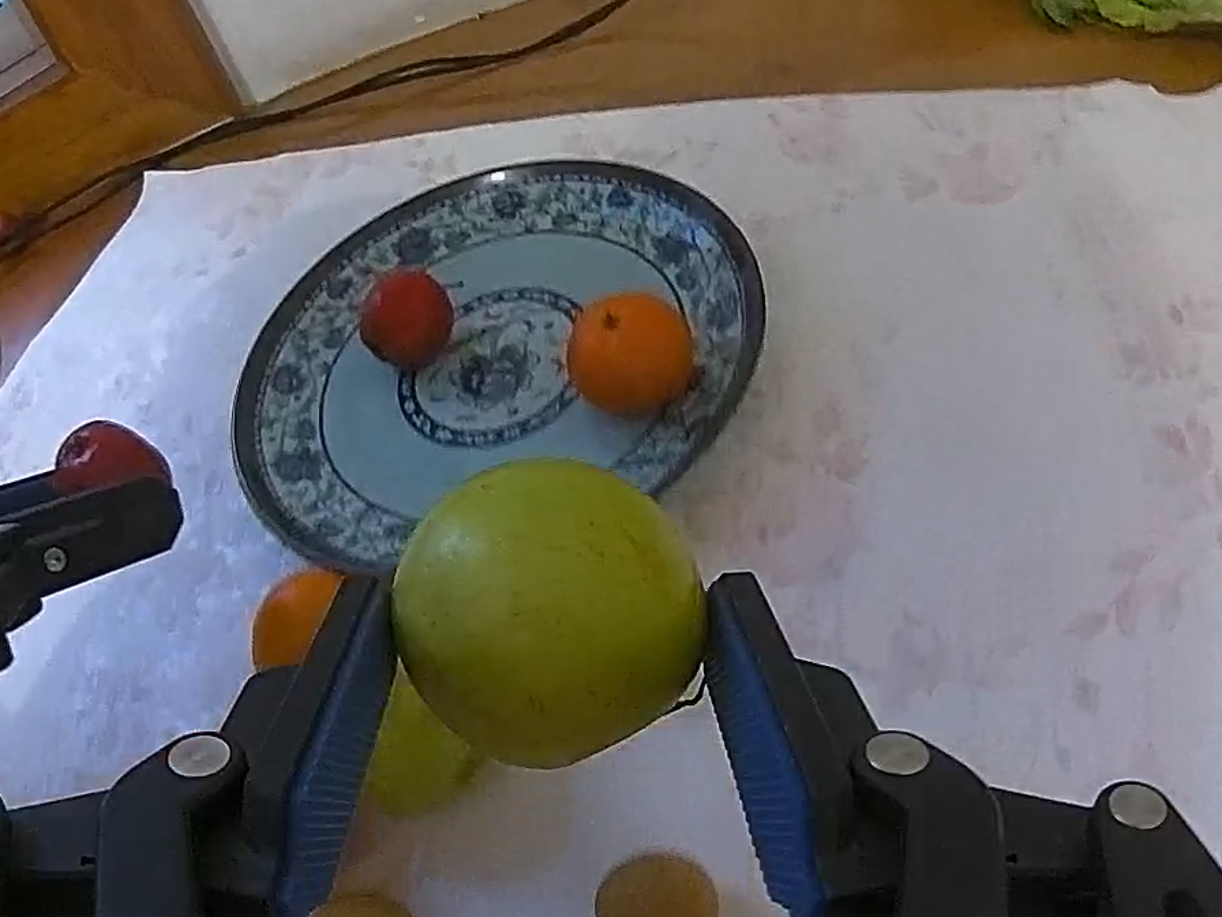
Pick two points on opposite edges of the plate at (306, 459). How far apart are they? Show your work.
Real span ≈ 17.7 cm
Opposite edges: (230, 429), (762, 278)
Span in the image = sqrt((762 - 230)^2 + (429 - 278)^2) = 553 px
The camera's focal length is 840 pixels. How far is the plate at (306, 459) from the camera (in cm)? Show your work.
Depth = focal length * real span / span in the image = 840 * 17.7 / 553 = 26.9 cm
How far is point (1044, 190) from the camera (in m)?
0.260
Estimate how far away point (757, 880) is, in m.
0.154
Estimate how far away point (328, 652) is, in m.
0.097
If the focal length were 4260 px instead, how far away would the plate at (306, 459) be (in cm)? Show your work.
Depth = focal length * real span / span in the image = 4260 * 17.7 / 553 = 136.4 cm
